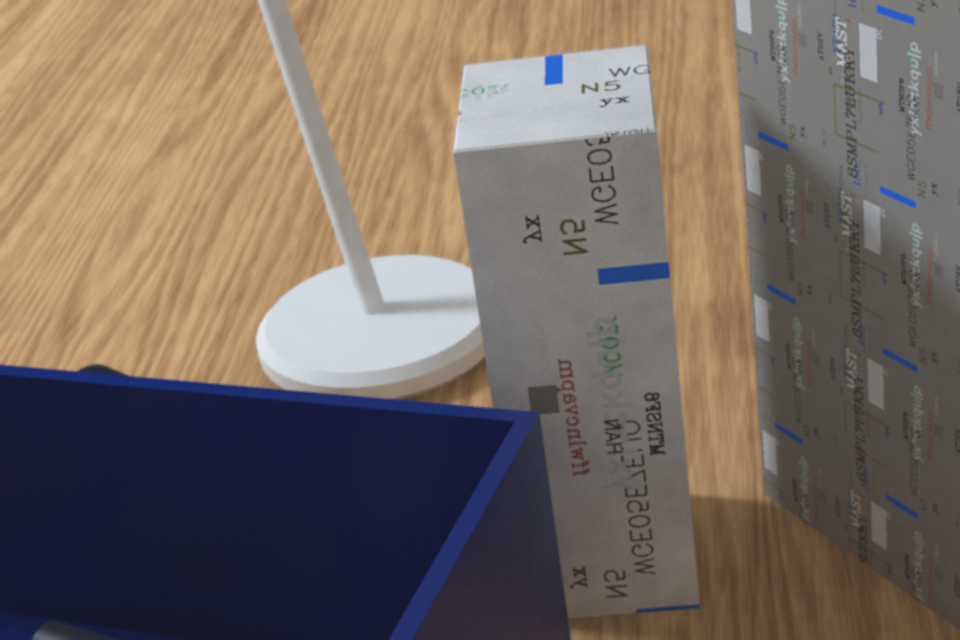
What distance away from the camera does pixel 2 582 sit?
689mm

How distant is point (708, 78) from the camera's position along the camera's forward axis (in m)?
1.07

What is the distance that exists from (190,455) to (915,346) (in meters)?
0.25

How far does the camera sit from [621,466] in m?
0.62

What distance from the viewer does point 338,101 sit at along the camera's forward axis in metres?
1.12

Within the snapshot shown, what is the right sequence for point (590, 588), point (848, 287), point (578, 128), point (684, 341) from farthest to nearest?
point (684, 341) > point (590, 588) > point (848, 287) > point (578, 128)

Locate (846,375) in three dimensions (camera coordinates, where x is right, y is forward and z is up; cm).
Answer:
(13.1, 62.1, -2.0)

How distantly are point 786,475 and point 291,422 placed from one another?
208 millimetres

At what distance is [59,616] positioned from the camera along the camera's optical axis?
688mm

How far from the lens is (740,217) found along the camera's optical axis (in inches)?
35.84

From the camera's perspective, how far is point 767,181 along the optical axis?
0.62 m

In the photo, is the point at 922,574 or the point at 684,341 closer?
the point at 922,574

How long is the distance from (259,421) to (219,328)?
0.967ft

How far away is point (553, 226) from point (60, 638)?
23.8cm

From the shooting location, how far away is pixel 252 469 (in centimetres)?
60.8

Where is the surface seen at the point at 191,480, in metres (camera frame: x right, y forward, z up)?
(-0.103, 0.622, -0.058)

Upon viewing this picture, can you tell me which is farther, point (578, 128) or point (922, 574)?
point (922, 574)

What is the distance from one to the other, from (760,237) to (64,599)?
30.4 cm

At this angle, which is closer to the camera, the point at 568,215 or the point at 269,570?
the point at 568,215

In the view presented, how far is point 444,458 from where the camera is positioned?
1.885 feet

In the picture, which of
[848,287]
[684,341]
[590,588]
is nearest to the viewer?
[848,287]

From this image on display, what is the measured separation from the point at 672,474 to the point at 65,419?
219mm

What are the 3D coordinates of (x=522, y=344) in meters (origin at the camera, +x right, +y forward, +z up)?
(0.014, 0.592, -0.008)
